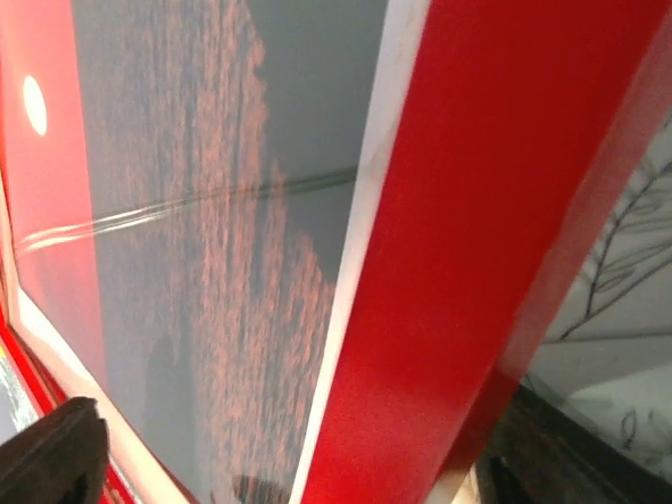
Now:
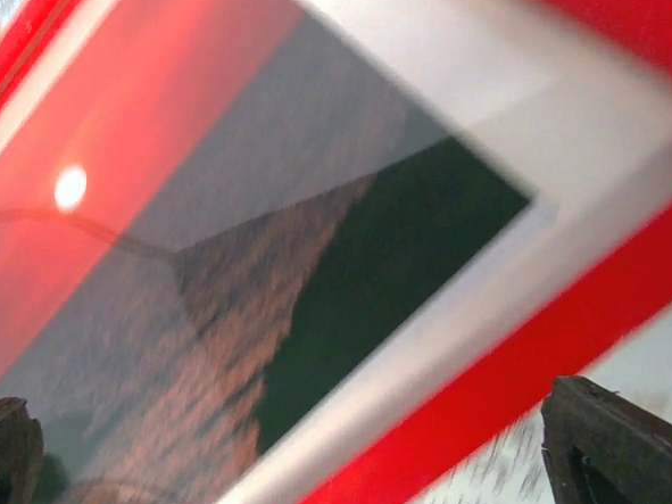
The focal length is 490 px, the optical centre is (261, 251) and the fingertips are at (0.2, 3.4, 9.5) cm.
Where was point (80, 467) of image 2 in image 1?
[190, 398]
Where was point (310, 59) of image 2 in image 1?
out of view
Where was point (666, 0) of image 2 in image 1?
out of view
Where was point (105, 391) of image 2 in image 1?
[162, 303]
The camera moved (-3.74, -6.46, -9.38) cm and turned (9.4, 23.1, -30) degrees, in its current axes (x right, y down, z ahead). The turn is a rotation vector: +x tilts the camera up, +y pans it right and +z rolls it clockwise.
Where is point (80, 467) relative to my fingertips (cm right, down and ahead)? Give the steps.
In image 1: (190, 398)
Lens distortion: small
Corrected for the turn = (190, 398) rotated by (-9.4, -23.1, 30) degrees = (-154, 396)
Shift in x = -154 − 80 = -234 px
Pixels from centre = -154 − 261 = -415 px
Depth = (focal length × move right − pixels from centre × move ahead) ÷ shift = (490 × (-3.74) − (-415) × (-9.38)) ÷ (-234) = (-1832.6 − 3892.7) ÷ (-234) = -5725.3 ÷ (-234) = 24.5 cm
Right of the camera = (x − centre x) × depth ÷ focal length = (80 − 261) × 24.5 ÷ 490 = -9.1 cm
Down from the camera = (y − centre y) × depth ÷ focal length = (467 − 251) × 24.5 ÷ 490 = 10.8 cm
From the fingertips = (right, down, depth) − fingertips = (-9.1, 10.8, 24.5) − (0.2, 3.4, 9.5) = (-9.3, 7.4, 15.0) cm
Between the fingers? no
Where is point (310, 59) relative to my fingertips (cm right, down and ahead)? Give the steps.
In image 1: out of view, so can't triangulate
Estimated depth ≈ 22.6 cm
Right of the camera = (x − centre x) × depth ÷ focal length = (310 − 261) × 22.6 ÷ 490 = 2.3 cm
Down from the camera = (y − centre y) × depth ÷ focal length = (59 − 251) × 22.6 ÷ 490 = -8.9 cm
From the fingertips = (right, down, depth) − fingertips = (2.3, -8.9, 22.6) − (0.2, 3.4, 9.5) = (2.1, -12.3, 13.1) cm
Between the fingers? no
